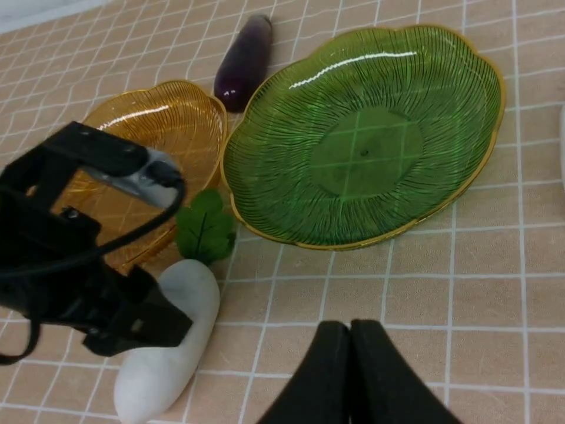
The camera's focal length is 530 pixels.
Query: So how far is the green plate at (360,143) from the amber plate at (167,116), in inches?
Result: 9.6 in
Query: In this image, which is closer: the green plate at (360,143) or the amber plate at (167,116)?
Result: the green plate
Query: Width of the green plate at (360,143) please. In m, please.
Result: 0.246 m
